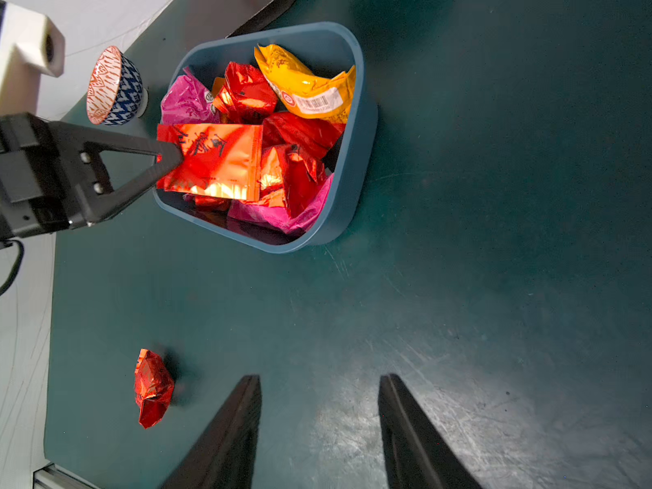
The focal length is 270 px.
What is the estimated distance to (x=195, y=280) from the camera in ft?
1.124

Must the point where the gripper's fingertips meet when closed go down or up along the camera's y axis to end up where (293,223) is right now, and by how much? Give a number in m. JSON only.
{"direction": "up", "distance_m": 0.066}

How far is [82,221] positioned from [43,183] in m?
0.031

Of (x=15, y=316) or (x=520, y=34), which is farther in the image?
(x=15, y=316)

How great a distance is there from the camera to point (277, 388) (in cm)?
26.7

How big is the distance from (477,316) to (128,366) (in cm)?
46.3

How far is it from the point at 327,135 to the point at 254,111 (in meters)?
0.073

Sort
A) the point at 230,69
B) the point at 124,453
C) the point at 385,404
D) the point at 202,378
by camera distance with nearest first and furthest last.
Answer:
1. the point at 385,404
2. the point at 230,69
3. the point at 202,378
4. the point at 124,453

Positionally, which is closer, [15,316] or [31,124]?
[31,124]

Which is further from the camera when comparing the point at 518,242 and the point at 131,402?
the point at 131,402

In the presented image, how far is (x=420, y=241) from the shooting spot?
0.734 feet

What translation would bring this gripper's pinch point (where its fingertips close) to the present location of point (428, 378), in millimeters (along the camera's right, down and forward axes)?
(82, 42, 114)

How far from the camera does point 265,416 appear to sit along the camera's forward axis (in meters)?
0.271

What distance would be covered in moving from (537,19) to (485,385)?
24.1 centimetres

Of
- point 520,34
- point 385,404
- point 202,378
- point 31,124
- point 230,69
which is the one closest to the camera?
point 385,404

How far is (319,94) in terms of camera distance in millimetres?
209

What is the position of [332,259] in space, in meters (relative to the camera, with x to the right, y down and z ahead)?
(0.005, 0.013, 0.256)

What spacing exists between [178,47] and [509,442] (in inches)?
23.80

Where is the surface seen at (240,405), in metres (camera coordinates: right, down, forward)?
(-0.026, 0.045, 0.081)

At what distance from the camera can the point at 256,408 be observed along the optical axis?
93mm

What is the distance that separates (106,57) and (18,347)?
1.890ft

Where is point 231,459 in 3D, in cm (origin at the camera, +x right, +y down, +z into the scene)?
(-2.5, 5.2, 7.0)

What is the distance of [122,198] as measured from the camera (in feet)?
0.648

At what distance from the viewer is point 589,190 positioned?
0.182 meters

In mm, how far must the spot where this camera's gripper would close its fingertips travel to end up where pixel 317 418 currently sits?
177

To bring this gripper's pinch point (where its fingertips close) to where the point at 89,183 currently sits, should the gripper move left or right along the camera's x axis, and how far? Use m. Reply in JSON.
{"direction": "left", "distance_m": 0.163}

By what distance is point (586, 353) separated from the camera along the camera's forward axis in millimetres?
175
